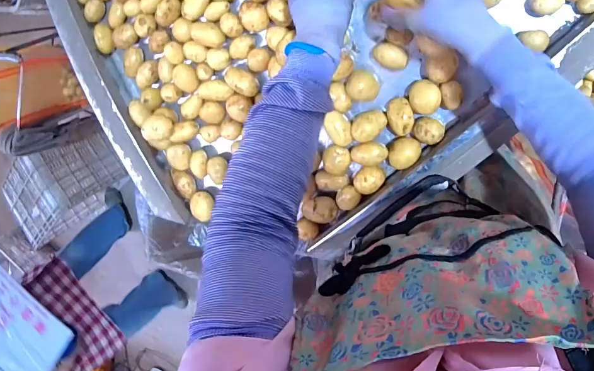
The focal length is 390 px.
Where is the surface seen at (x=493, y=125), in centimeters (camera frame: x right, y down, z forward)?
(25.4, -7.6, 45.1)

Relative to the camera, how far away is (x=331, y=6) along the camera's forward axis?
364 mm

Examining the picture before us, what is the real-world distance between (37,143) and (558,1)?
1316 mm

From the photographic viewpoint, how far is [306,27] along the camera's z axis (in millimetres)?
375

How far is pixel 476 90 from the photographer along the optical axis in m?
0.49

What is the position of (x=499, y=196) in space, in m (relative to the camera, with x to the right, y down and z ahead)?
(0.261, 0.017, 0.452)

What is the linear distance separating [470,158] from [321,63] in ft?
0.81

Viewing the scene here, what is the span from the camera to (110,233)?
70.04 inches

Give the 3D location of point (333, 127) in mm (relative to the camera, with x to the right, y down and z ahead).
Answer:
(52, -83, 545)

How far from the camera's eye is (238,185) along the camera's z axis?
1.178 feet

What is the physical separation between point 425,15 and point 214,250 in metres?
0.32

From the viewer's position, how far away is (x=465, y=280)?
0.868 ft

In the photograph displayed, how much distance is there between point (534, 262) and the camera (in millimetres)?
248

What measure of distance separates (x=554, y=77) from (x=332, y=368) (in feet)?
1.10

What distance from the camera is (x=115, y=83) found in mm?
612

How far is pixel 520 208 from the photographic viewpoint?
435 millimetres
